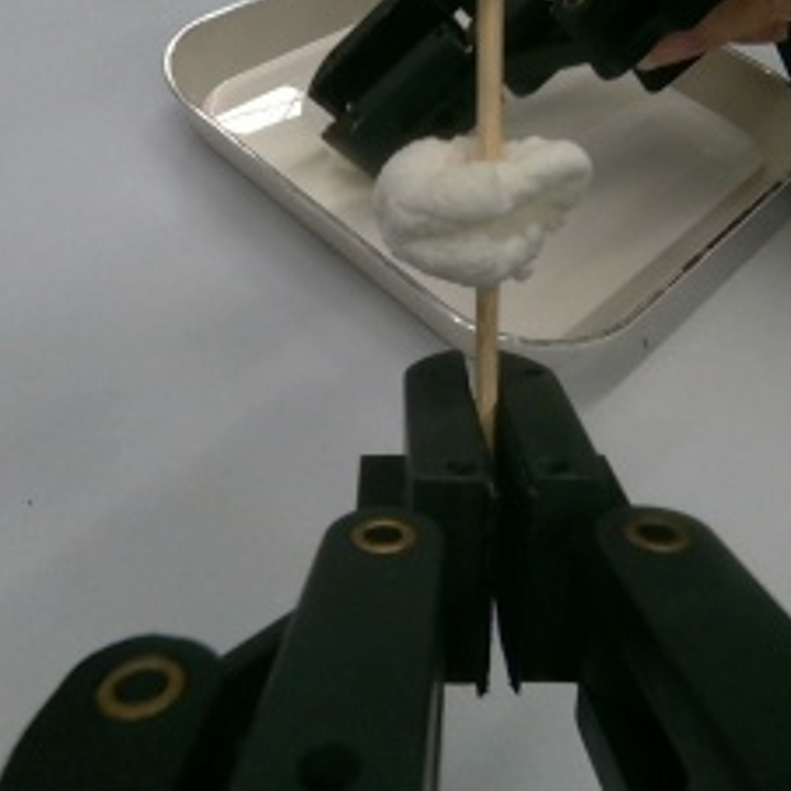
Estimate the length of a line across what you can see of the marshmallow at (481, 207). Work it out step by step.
Physical span: about 1.1 cm
Endpoints: (481, 162), (481, 285)
Apparent span = 285 - 162 = 123 px
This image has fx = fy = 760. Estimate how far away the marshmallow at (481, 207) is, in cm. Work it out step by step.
Distance = focal length * physical span / apparent span = 760 * 1.1 / 123 = 6.8 cm
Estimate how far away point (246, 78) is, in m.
0.231
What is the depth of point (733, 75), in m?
0.237
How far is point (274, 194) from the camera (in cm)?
19.5
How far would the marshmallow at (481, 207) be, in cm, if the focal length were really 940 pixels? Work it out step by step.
Distance = focal length * physical span / apparent span = 940 * 1.1 / 123 = 8.4 cm
